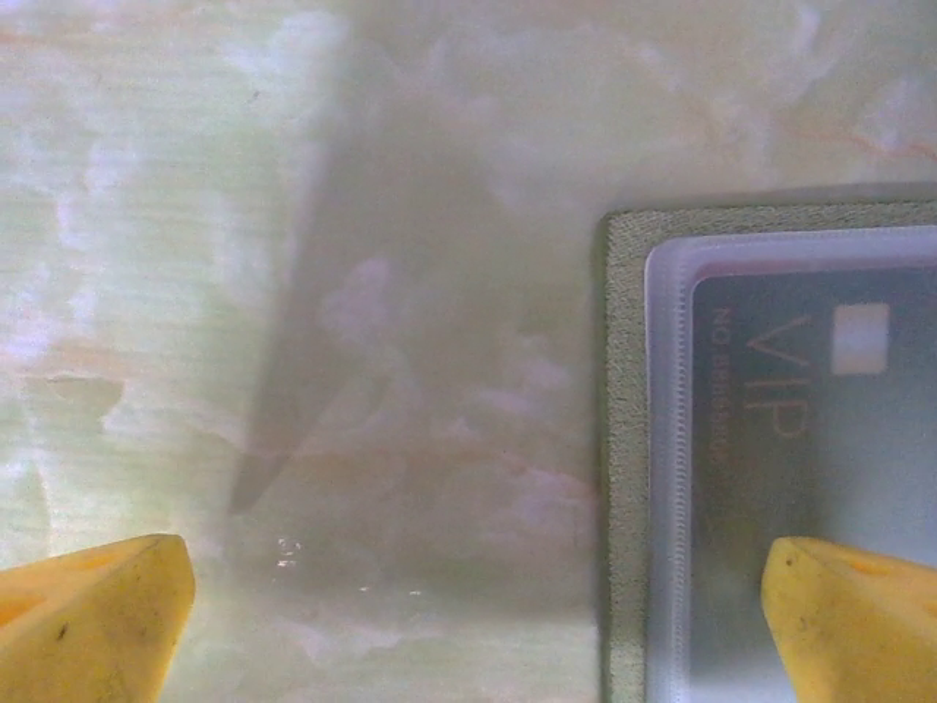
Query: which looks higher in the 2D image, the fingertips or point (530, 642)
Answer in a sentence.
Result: In the 2D image, the fingertips appear higher than point (530, 642).
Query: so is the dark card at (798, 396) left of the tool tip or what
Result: nope
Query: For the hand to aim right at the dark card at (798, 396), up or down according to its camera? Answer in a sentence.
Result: From the wrist cam's viewpoint, getting the tool on the dark card at (798, 396) means going up.
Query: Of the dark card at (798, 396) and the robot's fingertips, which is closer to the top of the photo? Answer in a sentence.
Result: The dark card at (798, 396) is closer to the top edge than the robot's fingertips.
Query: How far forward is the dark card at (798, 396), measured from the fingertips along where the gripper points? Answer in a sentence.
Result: The fingertips would draw level with the dark card at (798, 396) after a forward move of 0.9 centimetres.
